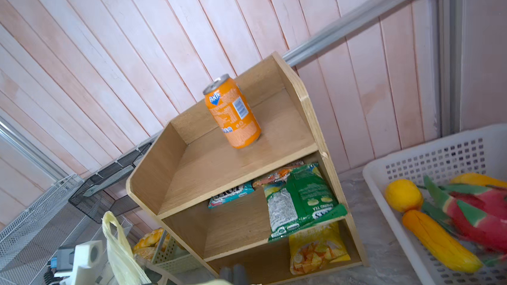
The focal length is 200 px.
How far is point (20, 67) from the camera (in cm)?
59.9
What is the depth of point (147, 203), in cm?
36.8
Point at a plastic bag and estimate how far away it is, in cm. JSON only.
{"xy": [316, 245], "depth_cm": 46.5}
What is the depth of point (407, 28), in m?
0.443
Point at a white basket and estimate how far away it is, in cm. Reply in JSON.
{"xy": [463, 149], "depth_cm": 40.9}
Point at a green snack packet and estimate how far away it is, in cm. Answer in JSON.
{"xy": [304, 205], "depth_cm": 35.8}
